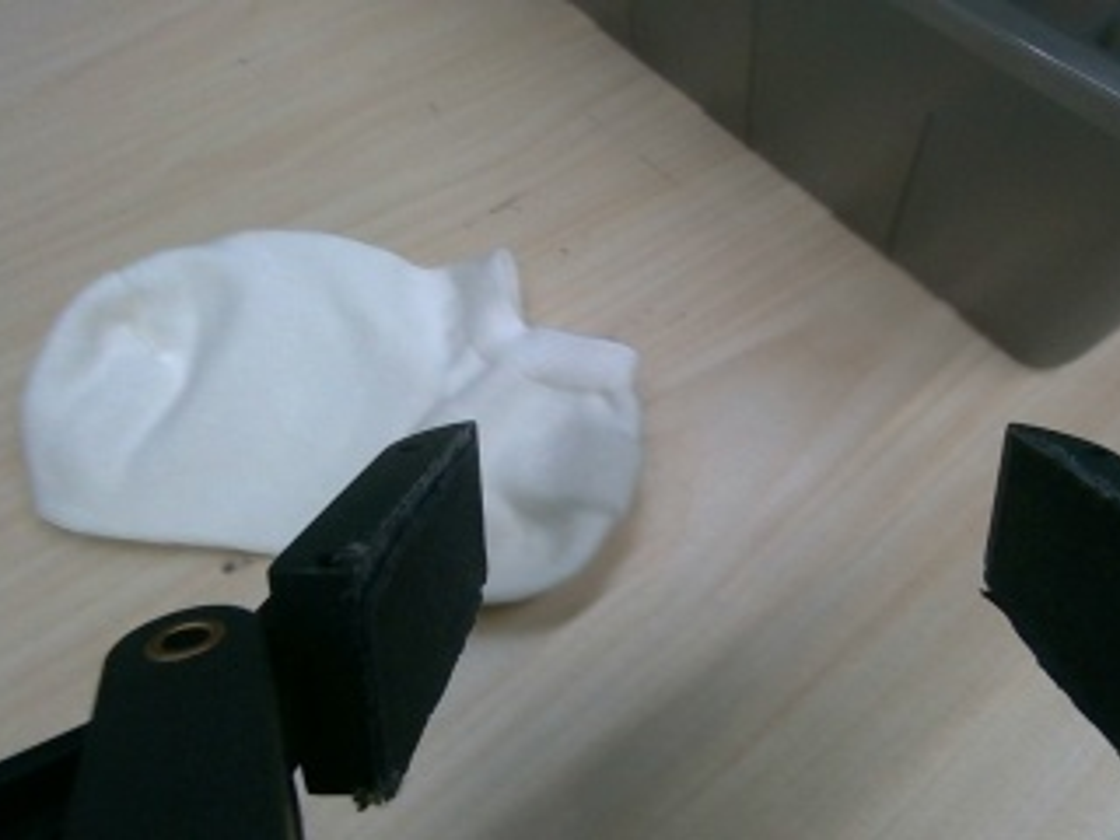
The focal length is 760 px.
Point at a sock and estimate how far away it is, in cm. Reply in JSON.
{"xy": [295, 393], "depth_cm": 18.1}
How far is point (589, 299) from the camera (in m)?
0.20
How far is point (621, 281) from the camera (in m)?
0.21
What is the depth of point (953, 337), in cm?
20.0
